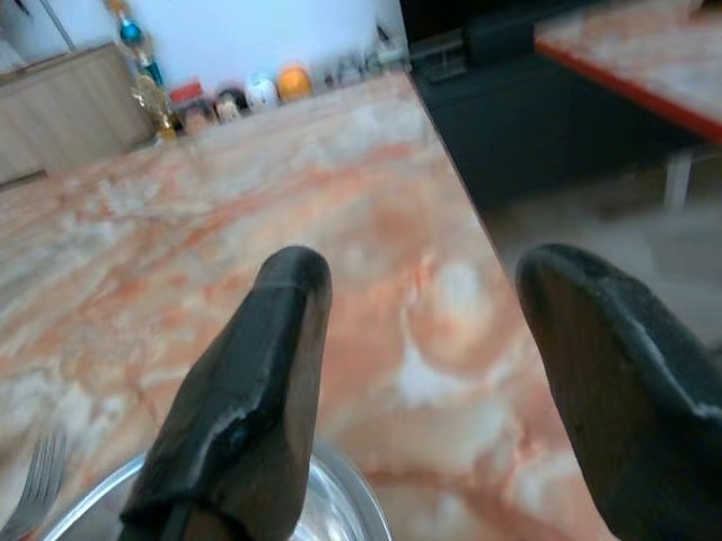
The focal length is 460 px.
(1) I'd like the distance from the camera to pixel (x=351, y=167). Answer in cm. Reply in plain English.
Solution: Close to 50.1 cm.
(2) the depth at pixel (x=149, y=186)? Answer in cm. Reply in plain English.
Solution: 65.3 cm or so.
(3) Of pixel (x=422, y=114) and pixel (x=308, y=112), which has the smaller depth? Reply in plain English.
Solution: Going with pixel (x=422, y=114).
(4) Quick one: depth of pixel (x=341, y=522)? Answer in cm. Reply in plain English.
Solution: I'd estimate 17.6 cm.
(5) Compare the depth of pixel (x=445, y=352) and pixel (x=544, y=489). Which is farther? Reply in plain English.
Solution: It would be pixel (x=445, y=352).
